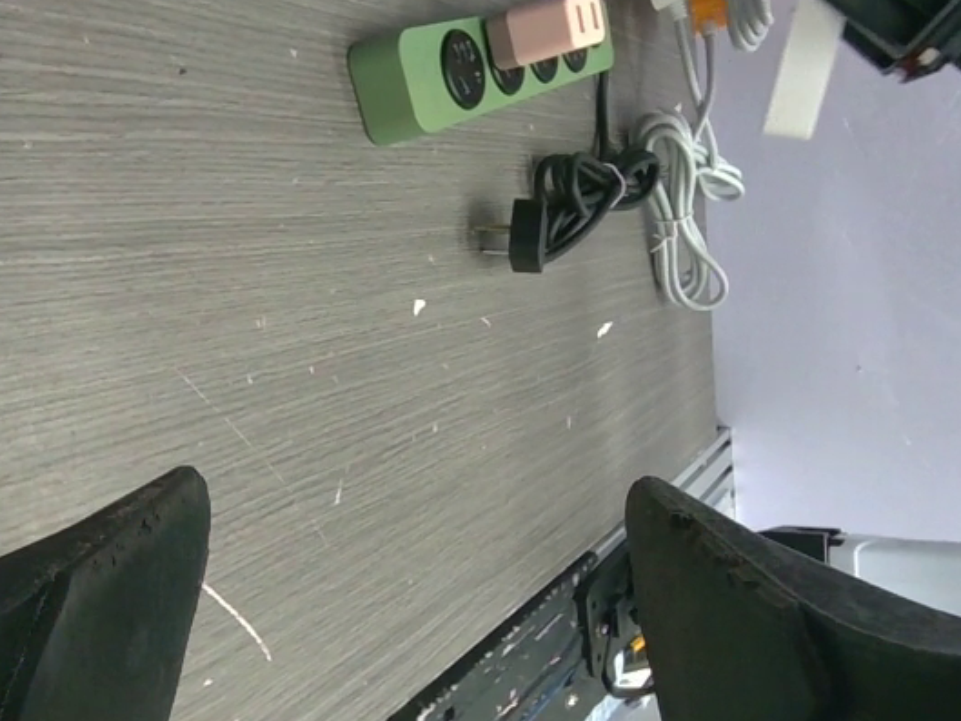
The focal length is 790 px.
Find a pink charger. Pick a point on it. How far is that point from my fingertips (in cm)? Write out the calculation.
Where the fingertips would meet: pixel (413, 479), depth: about 14.9 cm
Pink charger: pixel (558, 24), depth: about 36.2 cm
Forward = object depth - fingertip depth = 36.2 - 14.9 = 21.3 cm
Right of the fingertips: about 6.4 cm
Down from the fingertips: about -18.5 cm
Straight-line distance = sqrt(forward^2 + right^2 + down^2) = sqrt(21.3^2 + 6.4^2 + (-18.5)^2) = 28.9 cm
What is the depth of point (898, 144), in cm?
70.6
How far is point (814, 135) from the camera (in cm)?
74.2
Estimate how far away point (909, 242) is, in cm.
71.9
